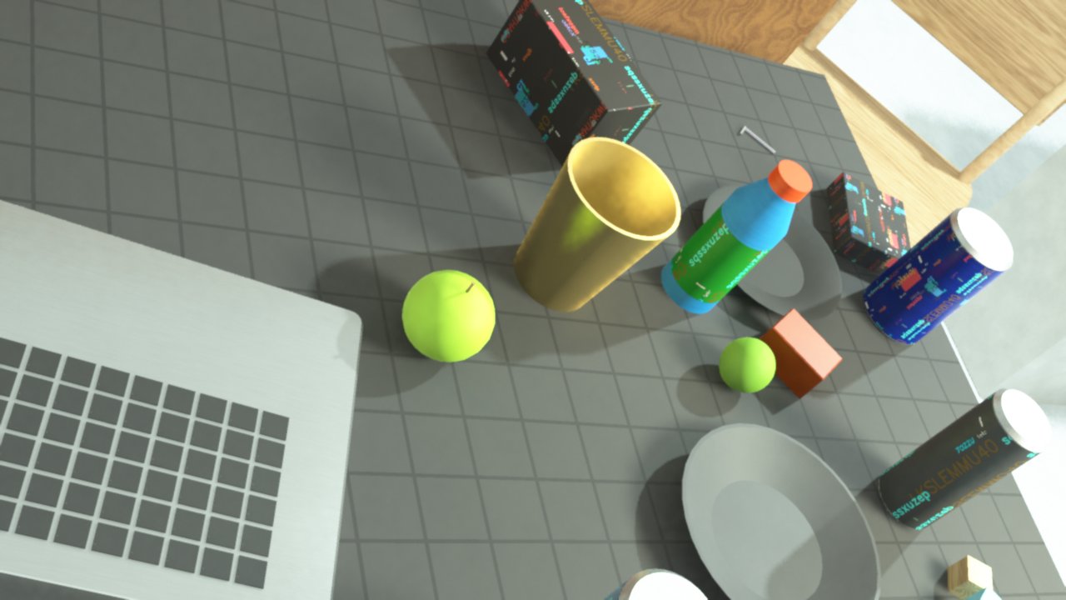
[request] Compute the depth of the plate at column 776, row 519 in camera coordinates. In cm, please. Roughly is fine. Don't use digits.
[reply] Ninety centimetres
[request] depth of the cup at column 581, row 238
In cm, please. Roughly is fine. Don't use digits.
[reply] Eighty-six centimetres
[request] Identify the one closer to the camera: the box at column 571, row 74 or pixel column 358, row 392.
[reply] Pixel column 358, row 392
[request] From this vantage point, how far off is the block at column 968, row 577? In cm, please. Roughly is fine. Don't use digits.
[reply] Ninety-four centimetres
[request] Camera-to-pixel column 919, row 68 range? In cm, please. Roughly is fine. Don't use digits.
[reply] Three hundred fifty-six centimetres
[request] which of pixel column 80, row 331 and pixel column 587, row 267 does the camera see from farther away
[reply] Pixel column 587, row 267
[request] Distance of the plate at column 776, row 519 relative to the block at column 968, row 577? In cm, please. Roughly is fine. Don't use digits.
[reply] Sixteen centimetres
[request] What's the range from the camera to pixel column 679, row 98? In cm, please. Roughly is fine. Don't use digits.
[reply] One hundred seventeen centimetres
